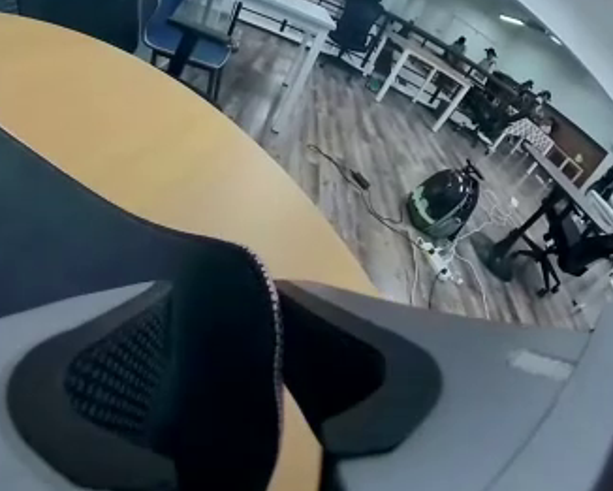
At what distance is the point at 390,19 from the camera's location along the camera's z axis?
341.6 cm

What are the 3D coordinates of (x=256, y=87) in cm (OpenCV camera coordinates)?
(-37.5, -133.0, 214.2)

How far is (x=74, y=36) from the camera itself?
22.0 centimetres

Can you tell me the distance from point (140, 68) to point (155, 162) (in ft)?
0.567

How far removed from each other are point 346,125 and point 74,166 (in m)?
2.584

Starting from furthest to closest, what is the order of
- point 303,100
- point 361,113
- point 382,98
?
point 382,98
point 361,113
point 303,100

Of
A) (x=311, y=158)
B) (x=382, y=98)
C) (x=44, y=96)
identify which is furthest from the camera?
(x=382, y=98)

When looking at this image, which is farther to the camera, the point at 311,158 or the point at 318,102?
the point at 318,102

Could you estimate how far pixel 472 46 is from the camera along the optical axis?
3.910 meters

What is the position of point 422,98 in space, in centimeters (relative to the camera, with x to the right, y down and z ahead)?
(199.9, -220.4, 426.0)

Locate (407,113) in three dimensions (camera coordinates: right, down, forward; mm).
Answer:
(1420, -1641, 3582)

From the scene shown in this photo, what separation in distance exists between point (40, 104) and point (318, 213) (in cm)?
25.9

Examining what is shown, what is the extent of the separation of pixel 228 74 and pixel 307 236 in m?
2.444

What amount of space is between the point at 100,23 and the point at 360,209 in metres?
1.642

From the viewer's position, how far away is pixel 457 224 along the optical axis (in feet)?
6.008

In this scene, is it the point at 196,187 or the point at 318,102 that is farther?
the point at 318,102

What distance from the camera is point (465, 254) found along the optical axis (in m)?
2.086

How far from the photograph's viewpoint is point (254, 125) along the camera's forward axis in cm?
180.4

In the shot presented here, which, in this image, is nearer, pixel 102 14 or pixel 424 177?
pixel 102 14

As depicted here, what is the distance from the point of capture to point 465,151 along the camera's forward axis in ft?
12.393

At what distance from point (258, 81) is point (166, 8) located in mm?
1378

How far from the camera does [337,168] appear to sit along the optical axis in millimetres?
1956

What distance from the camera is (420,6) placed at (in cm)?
348.1
